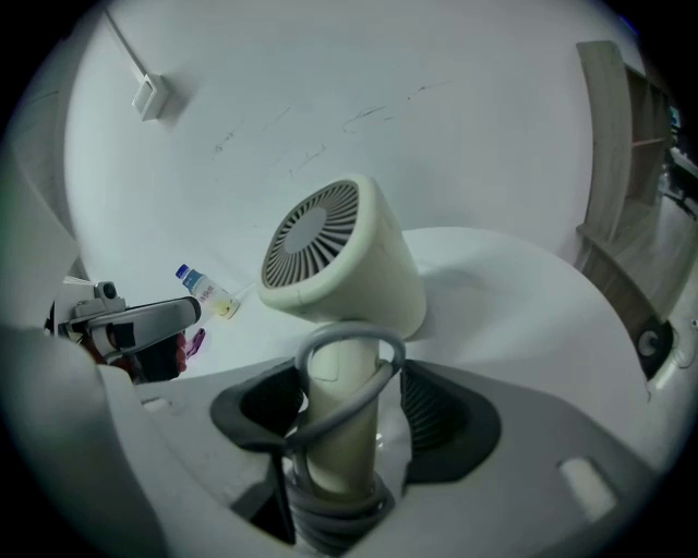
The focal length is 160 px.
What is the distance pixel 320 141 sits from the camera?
256 millimetres

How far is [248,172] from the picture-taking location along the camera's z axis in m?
0.287

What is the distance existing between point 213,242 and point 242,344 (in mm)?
316

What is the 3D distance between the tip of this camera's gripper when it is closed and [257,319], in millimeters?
300

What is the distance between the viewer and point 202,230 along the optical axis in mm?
370

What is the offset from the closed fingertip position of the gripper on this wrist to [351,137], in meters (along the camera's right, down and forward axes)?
(0.010, -0.313, 0.146)

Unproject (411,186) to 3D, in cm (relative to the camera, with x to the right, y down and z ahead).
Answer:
(12.9, -19.0, 30.7)

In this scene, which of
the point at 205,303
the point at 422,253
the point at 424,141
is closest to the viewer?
the point at 422,253

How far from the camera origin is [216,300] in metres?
0.381

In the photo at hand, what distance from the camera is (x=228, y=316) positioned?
1.336ft

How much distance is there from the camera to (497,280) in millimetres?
125

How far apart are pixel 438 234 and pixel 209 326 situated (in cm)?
69.9

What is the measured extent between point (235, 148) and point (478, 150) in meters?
0.509

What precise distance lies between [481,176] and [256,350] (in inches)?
23.16

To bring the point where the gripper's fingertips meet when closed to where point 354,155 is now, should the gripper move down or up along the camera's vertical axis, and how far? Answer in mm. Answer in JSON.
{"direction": "up", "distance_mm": 288}

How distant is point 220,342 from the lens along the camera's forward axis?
1.165 feet

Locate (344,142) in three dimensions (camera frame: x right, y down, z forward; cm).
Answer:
(-1.1, -25.5, 25.8)

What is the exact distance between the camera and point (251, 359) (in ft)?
0.855

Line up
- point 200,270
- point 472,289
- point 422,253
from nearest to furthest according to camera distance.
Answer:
1. point 472,289
2. point 422,253
3. point 200,270

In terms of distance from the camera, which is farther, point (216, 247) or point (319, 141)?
point (216, 247)

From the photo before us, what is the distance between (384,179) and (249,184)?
0.294 m

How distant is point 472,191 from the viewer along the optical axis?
0.298 meters

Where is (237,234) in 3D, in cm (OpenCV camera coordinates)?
(-30.2, -11.5, 38.4)

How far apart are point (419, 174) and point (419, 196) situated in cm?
4.7

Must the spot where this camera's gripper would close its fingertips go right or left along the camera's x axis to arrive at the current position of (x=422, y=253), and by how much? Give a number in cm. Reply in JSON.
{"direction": "right", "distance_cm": 9.9}

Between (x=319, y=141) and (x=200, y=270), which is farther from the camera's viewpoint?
(x=200, y=270)
